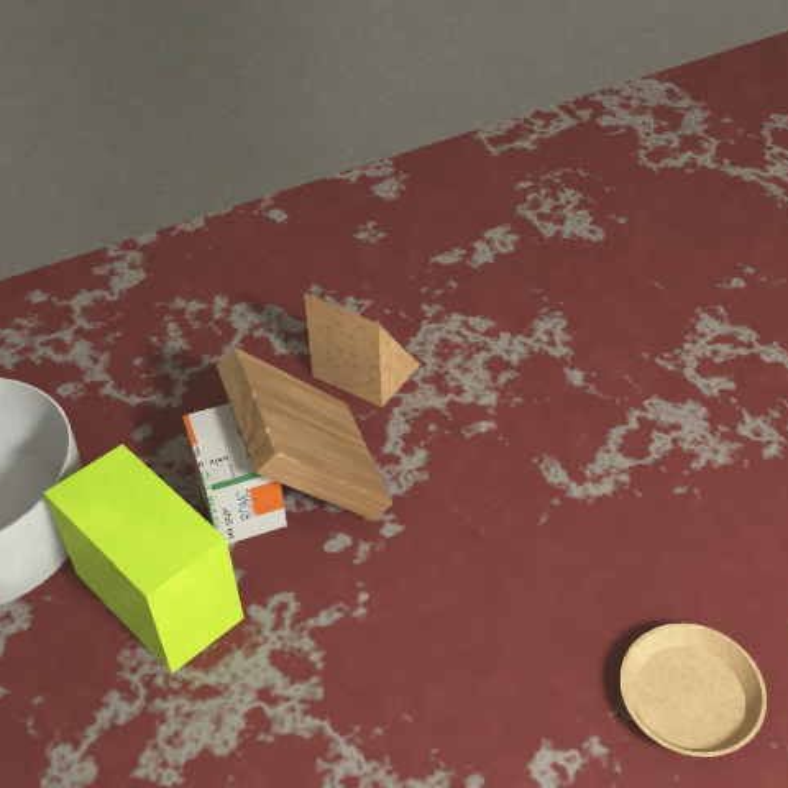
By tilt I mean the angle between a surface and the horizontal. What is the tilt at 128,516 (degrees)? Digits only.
0
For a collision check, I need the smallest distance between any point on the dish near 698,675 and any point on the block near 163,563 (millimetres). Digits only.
158
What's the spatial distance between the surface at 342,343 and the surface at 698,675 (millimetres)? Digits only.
226
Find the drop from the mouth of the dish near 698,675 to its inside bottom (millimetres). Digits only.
7
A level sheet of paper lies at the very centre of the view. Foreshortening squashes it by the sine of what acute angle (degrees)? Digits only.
46
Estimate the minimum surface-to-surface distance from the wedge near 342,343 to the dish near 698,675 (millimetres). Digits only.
177
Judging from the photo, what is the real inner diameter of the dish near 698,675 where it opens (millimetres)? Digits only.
55
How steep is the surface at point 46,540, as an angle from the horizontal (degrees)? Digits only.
85
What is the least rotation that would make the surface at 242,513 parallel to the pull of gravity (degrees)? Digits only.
0
